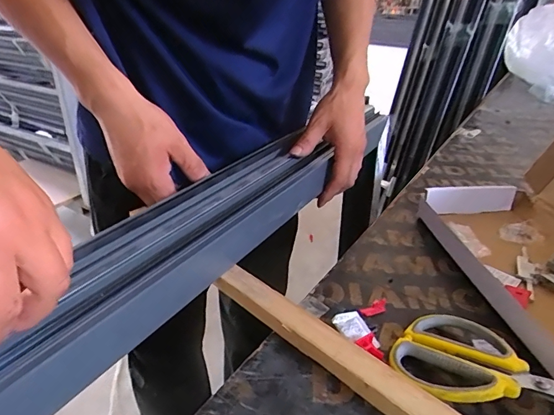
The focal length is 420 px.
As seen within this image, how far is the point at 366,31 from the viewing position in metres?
0.579

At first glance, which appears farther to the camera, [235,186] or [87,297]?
[235,186]

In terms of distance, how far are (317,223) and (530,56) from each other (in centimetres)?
101.9

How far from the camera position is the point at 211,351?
1.092m

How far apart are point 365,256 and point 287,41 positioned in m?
0.269

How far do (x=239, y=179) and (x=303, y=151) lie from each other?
0.118 metres

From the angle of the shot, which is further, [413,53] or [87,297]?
[413,53]

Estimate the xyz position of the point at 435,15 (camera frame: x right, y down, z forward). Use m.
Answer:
(0.428, -0.521, 1.139)

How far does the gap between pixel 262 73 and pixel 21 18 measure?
0.818 ft

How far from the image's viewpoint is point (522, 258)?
1.467 feet

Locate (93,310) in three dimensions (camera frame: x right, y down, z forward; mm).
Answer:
(-127, 71, 290)

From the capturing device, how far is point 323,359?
0.321m

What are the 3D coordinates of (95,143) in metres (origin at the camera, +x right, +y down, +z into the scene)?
(-0.221, -0.078, 0.511)

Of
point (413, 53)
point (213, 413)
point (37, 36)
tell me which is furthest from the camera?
point (413, 53)

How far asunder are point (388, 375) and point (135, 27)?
395 millimetres

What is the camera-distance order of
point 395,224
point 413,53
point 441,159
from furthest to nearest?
point 413,53
point 441,159
point 395,224

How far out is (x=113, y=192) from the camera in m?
0.524

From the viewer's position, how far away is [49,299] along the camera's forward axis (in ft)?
0.810

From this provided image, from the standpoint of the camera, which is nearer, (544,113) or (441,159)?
(441,159)

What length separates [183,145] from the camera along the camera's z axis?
44.3 cm

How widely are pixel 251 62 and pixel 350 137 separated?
163 millimetres

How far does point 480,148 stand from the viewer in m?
0.786

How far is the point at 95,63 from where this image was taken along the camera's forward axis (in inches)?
15.69
